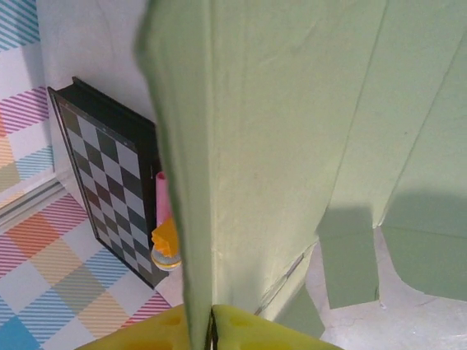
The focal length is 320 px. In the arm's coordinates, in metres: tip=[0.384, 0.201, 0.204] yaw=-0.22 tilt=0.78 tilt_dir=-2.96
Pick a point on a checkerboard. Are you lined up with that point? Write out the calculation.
Checkerboard: at (105, 189)
Where the gripper would land if lowered straight down: (412, 99)
Error right in the image ≈ -0.338 m
Error up in the image ≈ -0.238 m
Image right, in the arm's axes = (cos(yaw), sin(yaw)) = (cos(-0.22), sin(-0.22)) = (0.976, -0.218)
Image up, in the arm's axes = (-sin(yaw), cos(yaw)) = (0.218, 0.976)
Move = error right × image right + error up × image up = -0.338 × (0.976, -0.218) + (-0.238) × (0.218, 0.976) = (-0.382, -0.159) m
Target = tip + move = (0.384, 0.201) + (-0.382, -0.159) = (0.002, 0.042) m
Length of the move = √((-0.382)² + (-0.159)²) = 0.414 m
Lined up (within 0.02 m)? 0.414 ≥ 0.02, so no
